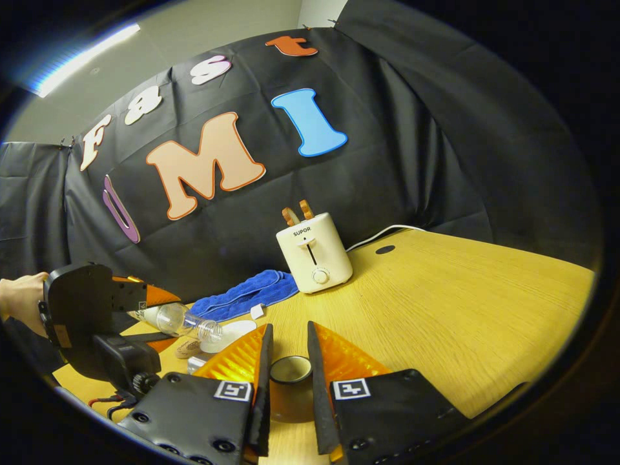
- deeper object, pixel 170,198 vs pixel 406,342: Pixel 170,198.
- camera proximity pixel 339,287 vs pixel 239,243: Pixel 339,287.
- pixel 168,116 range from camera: 60.3 centimeters.
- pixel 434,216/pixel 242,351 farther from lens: Pixel 434,216.
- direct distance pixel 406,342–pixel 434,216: 65.4 centimeters.
